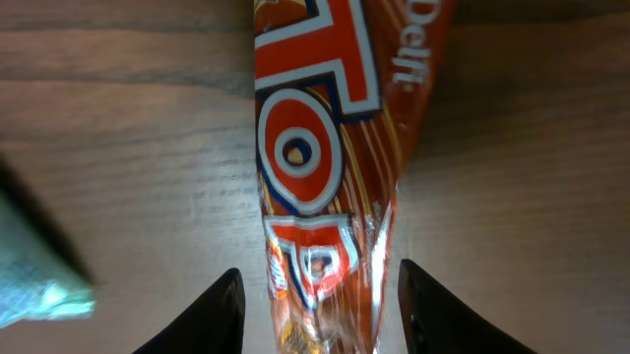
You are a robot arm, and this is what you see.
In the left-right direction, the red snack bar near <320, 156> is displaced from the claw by 2 mm right.
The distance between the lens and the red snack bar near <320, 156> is 80 mm.
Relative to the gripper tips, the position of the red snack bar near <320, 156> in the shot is higher.
